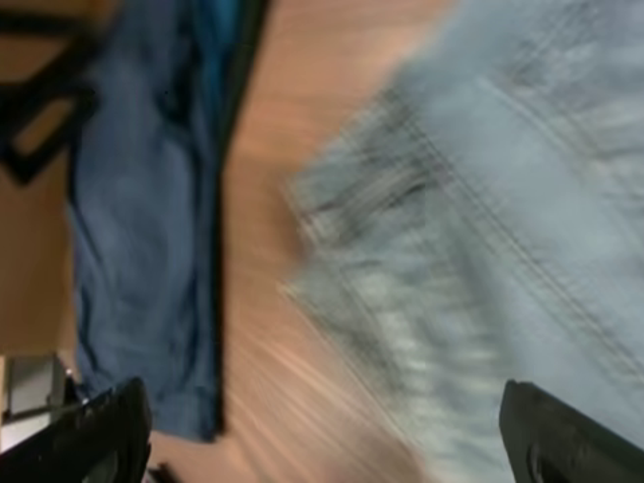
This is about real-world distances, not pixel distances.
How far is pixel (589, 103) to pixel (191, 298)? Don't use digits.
thirty-four centimetres

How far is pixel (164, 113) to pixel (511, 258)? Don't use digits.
thirty-two centimetres

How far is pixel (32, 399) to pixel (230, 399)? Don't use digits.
two hundred nine centimetres

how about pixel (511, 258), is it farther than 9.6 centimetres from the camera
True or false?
true

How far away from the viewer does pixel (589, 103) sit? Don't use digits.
nineteen centimetres

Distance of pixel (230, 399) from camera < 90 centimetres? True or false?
true

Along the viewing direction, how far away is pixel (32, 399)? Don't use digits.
one hundred ninety-nine centimetres

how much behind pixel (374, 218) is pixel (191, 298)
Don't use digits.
thirteen centimetres

